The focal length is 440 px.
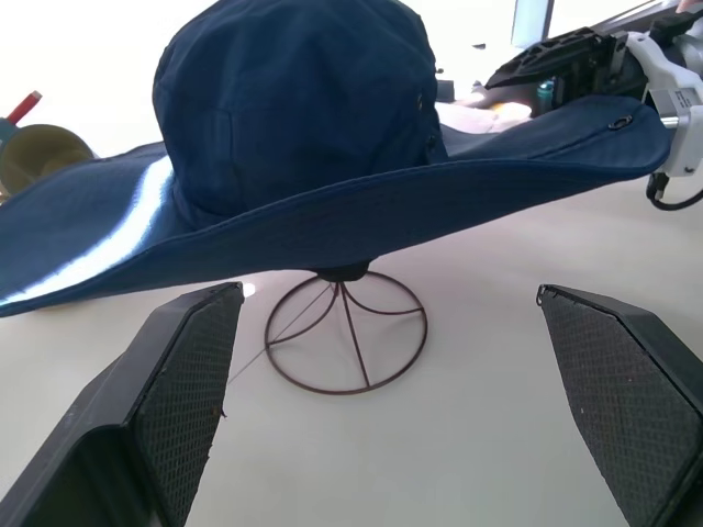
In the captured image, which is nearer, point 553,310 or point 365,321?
point 553,310

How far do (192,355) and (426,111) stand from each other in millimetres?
189

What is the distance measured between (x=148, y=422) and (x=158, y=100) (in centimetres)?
21.1

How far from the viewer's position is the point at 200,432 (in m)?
0.076

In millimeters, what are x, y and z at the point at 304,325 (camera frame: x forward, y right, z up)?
(437, -47, -61)

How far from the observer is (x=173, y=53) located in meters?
0.223

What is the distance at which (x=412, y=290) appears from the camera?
0.455 meters

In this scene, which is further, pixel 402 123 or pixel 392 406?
pixel 392 406

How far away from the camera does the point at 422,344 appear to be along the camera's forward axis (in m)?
0.401

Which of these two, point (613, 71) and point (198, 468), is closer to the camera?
point (198, 468)

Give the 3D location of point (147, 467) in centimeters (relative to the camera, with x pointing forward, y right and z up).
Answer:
(6.1, -2.9, -2.9)

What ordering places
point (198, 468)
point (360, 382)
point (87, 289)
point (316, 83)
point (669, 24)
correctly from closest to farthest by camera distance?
point (198, 468), point (87, 289), point (316, 83), point (669, 24), point (360, 382)

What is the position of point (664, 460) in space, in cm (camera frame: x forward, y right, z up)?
(6.2, 4.5, -2.8)

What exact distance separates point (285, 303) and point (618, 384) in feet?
1.338

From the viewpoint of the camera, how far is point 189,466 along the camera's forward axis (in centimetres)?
7.1

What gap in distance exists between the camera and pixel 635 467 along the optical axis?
2.68 inches

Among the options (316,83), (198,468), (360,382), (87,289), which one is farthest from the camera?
(360,382)

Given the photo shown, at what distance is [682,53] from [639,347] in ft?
1.005

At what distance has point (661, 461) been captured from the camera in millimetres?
62

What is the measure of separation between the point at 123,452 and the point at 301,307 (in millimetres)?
398

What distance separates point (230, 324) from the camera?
3.75 inches

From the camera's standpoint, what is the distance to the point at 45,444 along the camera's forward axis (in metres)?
0.057
